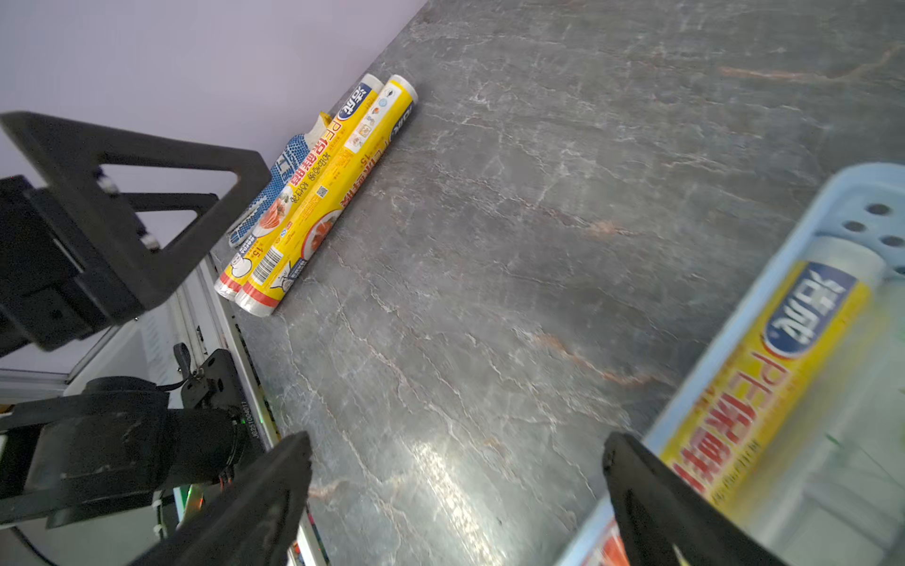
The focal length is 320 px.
Camera distance of the stray yellow plastic wrap roll at [325, 201]? -> 35.0 cm.
I need the length of the stray yellow plastic wrap roll at [325, 201]. -> 29.9 cm.
